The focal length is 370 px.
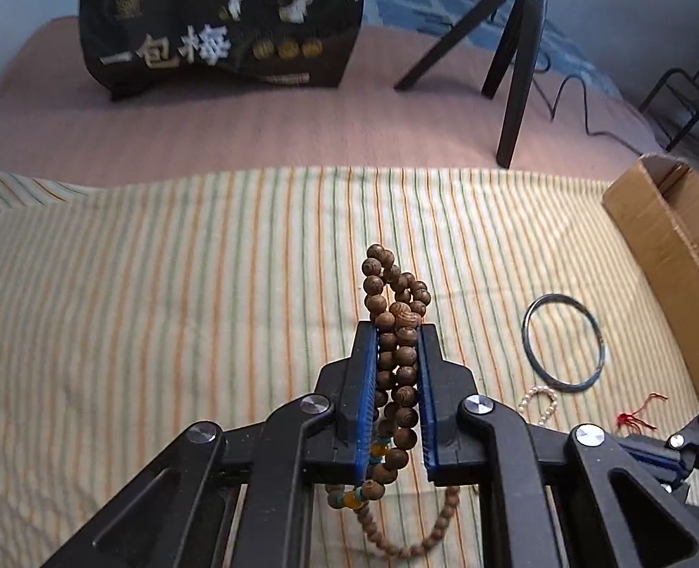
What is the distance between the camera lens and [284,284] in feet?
0.653

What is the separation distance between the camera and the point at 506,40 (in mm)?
271

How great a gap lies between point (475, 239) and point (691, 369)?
24.6cm

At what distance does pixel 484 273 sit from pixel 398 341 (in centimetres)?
13.2

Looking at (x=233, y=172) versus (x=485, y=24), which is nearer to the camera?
(x=233, y=172)

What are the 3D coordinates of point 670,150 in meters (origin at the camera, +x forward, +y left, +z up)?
(1.199, -1.586, 0.624)

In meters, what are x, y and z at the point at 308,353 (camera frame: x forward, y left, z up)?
(0.184, 0.021, -0.035)

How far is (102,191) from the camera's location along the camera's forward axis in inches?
7.73

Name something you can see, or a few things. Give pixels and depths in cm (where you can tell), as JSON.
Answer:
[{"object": "red cord", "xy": [623, 420]}, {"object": "pearl necklace", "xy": [538, 398]}, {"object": "tripod", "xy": [510, 44]}, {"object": "cardboard box", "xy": [688, 264], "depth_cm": 20.0}, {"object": "black bag", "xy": [227, 9], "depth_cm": 20.4}, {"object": "blue bangle", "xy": [565, 344]}]

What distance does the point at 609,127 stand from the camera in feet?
1.293

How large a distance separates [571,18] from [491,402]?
76.95 inches

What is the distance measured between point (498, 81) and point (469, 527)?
1.313 feet

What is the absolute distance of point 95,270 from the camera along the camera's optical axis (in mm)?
175

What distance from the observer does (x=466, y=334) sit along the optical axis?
0.203m

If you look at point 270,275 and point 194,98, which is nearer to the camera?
point 270,275

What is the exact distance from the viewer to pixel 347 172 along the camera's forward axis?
0.240 m

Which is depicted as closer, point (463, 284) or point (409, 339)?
point (409, 339)

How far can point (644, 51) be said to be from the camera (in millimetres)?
1195
